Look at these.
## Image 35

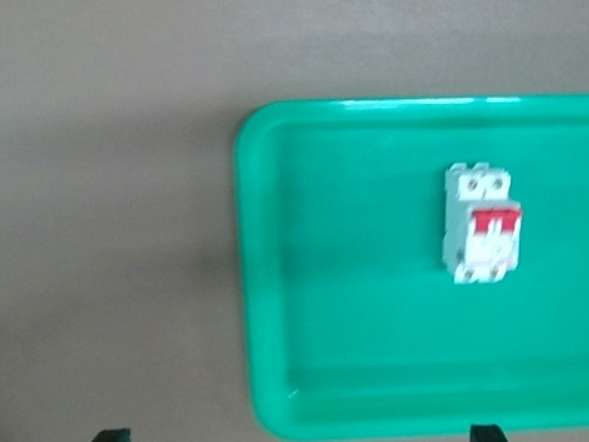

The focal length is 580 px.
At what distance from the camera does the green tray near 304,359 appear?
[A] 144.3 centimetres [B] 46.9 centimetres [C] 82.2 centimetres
[B] 46.9 centimetres
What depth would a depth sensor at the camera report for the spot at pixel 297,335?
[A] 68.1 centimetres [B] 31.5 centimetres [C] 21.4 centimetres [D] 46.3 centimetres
[D] 46.3 centimetres
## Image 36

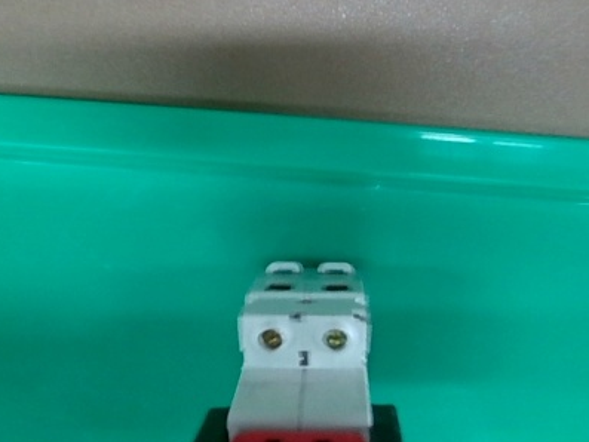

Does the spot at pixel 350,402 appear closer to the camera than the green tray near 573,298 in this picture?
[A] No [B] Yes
[B] Yes
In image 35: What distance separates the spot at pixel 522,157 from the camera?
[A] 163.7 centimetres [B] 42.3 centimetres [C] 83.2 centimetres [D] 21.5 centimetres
[B] 42.3 centimetres
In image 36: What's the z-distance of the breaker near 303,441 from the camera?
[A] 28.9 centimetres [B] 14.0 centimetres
[B] 14.0 centimetres
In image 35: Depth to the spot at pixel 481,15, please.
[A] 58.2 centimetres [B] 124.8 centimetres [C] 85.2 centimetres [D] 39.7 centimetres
[D] 39.7 centimetres
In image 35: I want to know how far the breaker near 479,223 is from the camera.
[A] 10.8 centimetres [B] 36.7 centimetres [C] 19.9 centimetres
[B] 36.7 centimetres
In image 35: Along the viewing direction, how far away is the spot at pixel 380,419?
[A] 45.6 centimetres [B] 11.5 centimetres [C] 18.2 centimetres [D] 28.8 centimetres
[A] 45.6 centimetres
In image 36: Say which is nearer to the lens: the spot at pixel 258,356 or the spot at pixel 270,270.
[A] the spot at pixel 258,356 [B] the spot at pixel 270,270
[A] the spot at pixel 258,356
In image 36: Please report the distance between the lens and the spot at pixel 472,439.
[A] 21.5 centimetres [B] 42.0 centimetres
[A] 21.5 centimetres
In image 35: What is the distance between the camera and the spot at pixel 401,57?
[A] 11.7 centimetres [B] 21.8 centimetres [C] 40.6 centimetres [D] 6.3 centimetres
[C] 40.6 centimetres
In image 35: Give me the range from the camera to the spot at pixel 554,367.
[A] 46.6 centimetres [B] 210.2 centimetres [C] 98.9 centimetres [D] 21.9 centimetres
[A] 46.6 centimetres
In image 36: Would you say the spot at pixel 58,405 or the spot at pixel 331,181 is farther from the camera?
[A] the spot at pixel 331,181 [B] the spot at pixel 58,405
[B] the spot at pixel 58,405
